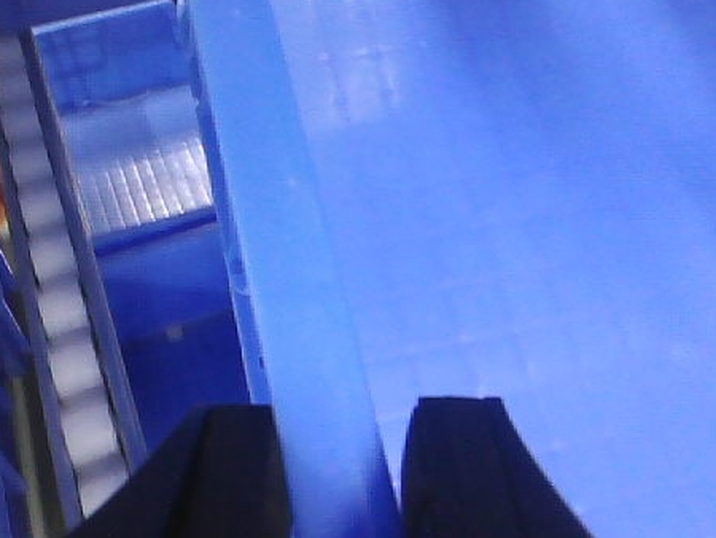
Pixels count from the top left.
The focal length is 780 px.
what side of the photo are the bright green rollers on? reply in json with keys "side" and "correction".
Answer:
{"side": "left", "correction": "the rollers are white or pale grey, not bright green"}
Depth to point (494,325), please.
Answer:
29.4 centimeters.
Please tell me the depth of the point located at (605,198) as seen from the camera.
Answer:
32.3 centimeters.
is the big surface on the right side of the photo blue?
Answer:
yes, it's blue.
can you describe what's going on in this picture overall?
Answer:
it's a close-up, slightly blurry view of smooth blue surfaces that look like plastic, with a long raised blue edge running down the middle. a row of pale rollers between two rails runs along the left side. two dark gripper fingers reach in from the bottom, one on either side of the blue edge.
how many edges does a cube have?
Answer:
twelve edges
